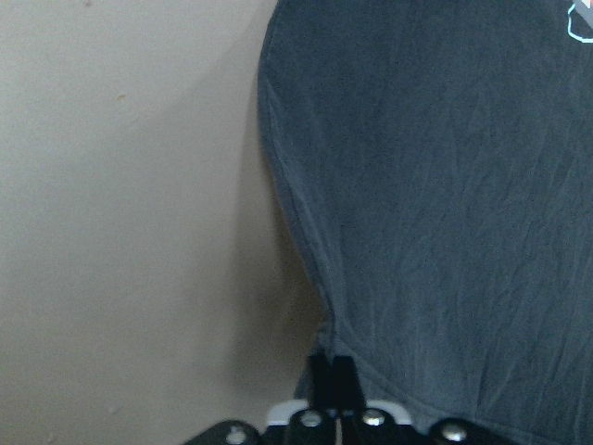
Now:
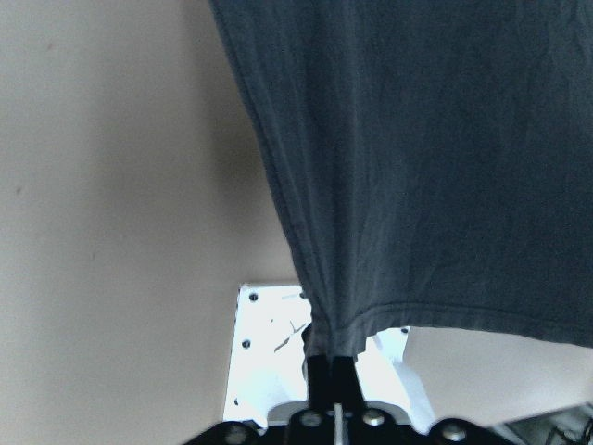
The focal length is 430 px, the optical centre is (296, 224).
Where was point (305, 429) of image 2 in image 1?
on the gripper
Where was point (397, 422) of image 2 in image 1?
on the gripper
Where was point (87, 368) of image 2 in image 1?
[96, 387]
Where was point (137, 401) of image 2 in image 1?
out of view
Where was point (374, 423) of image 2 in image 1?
on the gripper
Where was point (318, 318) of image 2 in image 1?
moved
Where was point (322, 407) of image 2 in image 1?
on the gripper
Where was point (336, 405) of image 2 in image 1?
on the gripper
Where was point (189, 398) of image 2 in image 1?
out of view
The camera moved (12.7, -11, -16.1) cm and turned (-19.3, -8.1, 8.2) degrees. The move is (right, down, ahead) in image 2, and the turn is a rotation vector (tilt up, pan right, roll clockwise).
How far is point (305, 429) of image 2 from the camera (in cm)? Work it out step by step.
Same point in image 1: it moves with the camera, so can't triangulate
Depth ≈ 10.6 cm
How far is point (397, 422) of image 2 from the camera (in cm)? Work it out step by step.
Same point in image 1: it moves with the camera, so can't triangulate
Depth ≈ 11.4 cm
